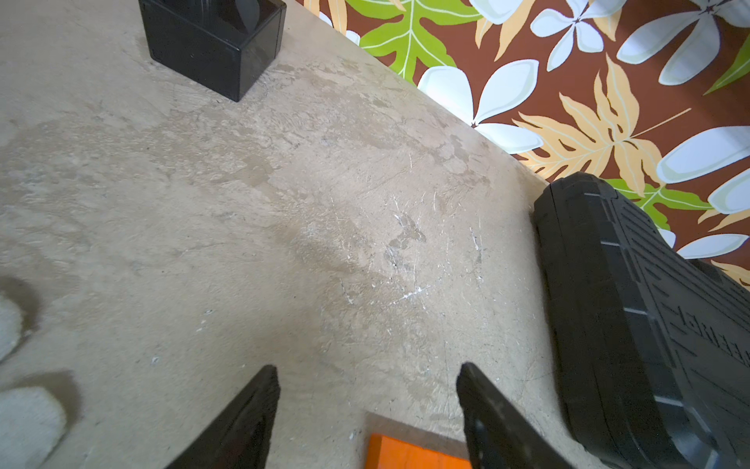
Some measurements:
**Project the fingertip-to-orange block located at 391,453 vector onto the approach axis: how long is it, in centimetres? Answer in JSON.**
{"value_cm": 1.3}

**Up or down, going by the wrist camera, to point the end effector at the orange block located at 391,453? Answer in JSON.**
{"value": "down"}

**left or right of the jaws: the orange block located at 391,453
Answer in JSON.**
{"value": "right"}

